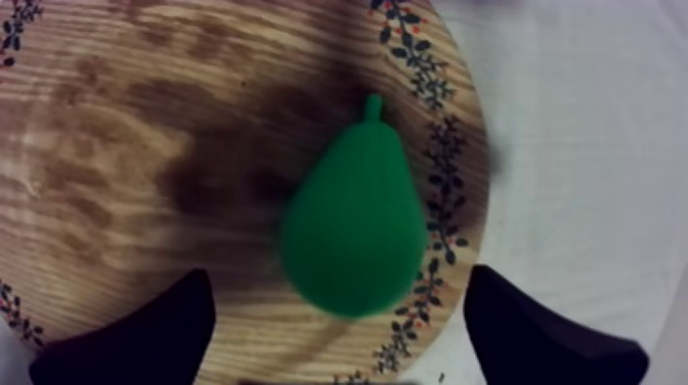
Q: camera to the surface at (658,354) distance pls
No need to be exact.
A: 284 millimetres
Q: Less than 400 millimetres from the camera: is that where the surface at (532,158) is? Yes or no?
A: yes
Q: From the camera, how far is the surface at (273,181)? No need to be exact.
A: 184 millimetres
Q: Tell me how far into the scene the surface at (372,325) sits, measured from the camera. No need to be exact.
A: 208 millimetres
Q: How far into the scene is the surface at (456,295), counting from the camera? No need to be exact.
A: 206 millimetres
